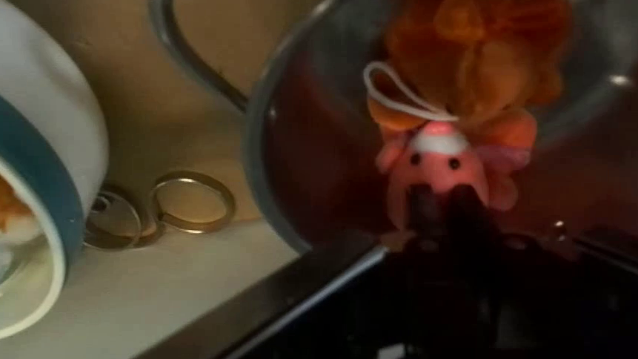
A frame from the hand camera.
farther from lens, the point at (x=579, y=147) or the point at (x=167, y=299): The point at (x=167, y=299).
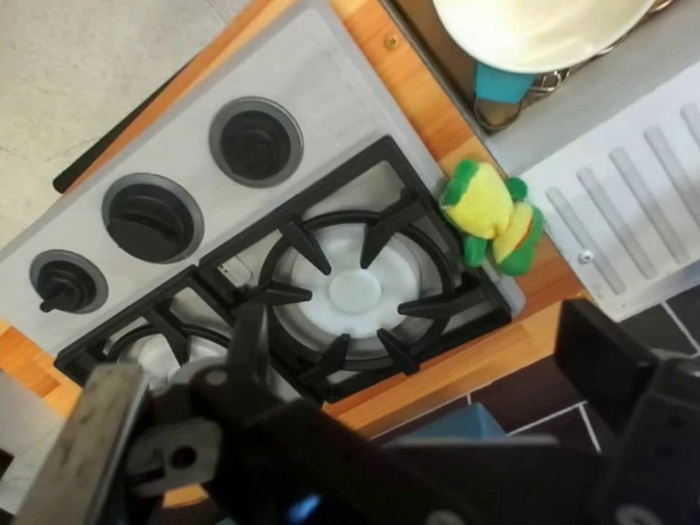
farther from lens, the stove @ (x=311, y=65) or the point at (x=561, y=84): The point at (x=561, y=84).
